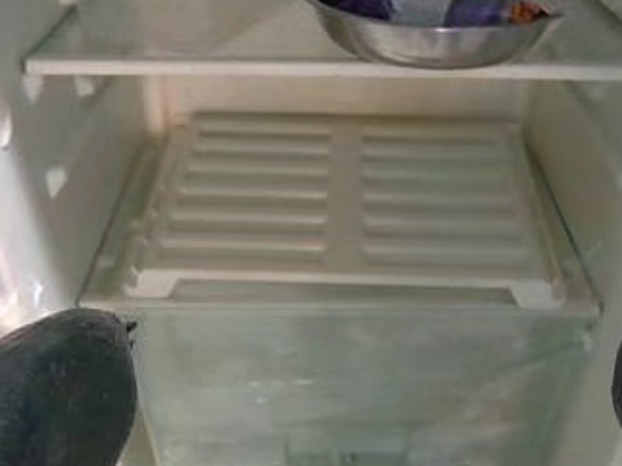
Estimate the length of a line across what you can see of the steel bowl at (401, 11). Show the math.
Physical span ≈ 14.0 cm
Endpoints: (313, 9), (564, 15)
Span in pixels = √((564 - 313)² + (15 - 9)²) = 251 px
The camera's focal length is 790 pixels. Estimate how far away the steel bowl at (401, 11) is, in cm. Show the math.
Distance = focal length · physical span / span in pixels = 790 · 14.0 / 251 = 44.1 cm
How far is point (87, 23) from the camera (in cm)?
48.0
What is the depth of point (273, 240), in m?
0.581
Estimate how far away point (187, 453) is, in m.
0.673
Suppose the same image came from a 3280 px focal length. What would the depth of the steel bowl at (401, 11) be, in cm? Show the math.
Distance = focal length · physical span / span in pixels = 3280 · 14.0 / 251 = 182.9 cm
